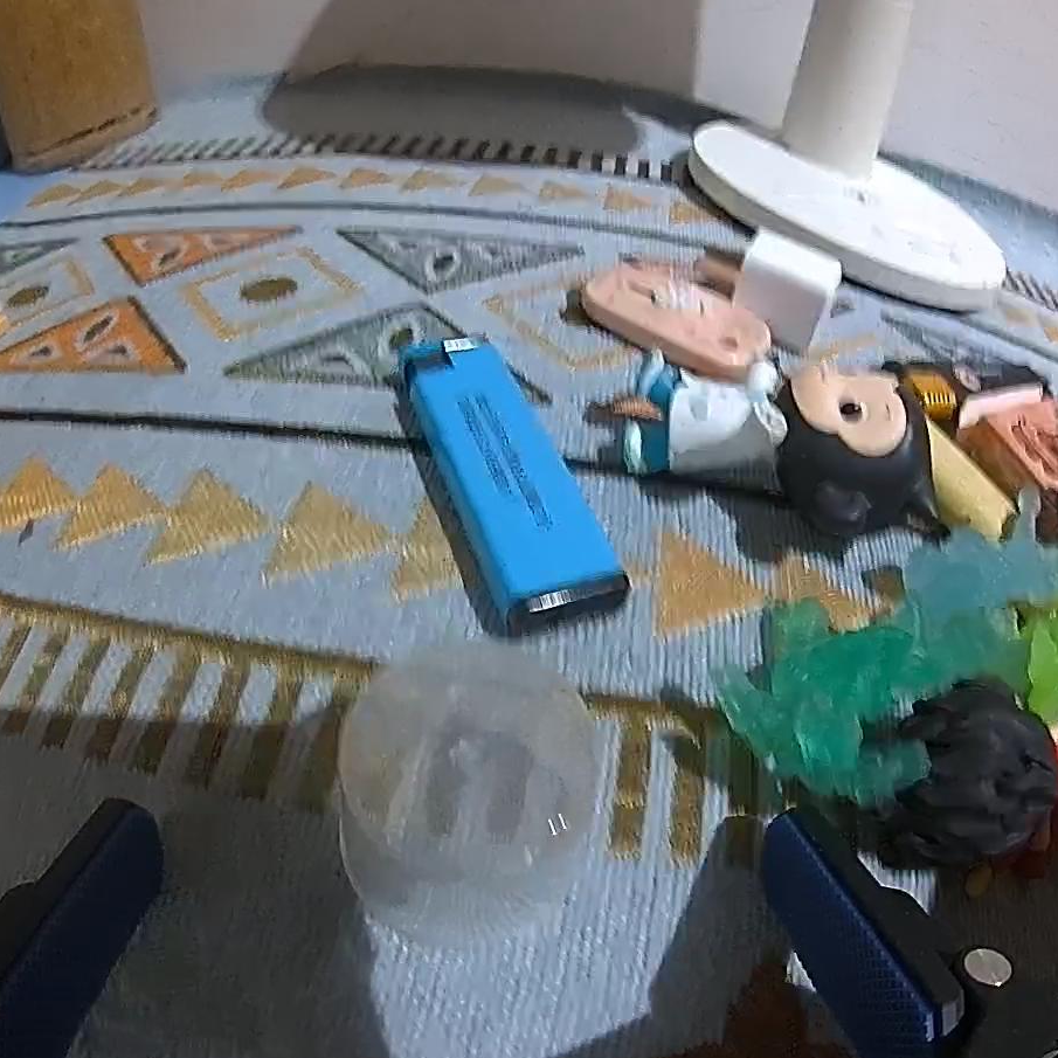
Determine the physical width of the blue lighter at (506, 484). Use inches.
1.0 inches
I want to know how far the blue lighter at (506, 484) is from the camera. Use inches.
5.6 inches
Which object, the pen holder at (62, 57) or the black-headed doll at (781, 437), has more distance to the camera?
The pen holder
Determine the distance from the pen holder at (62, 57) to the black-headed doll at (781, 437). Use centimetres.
38.6 centimetres
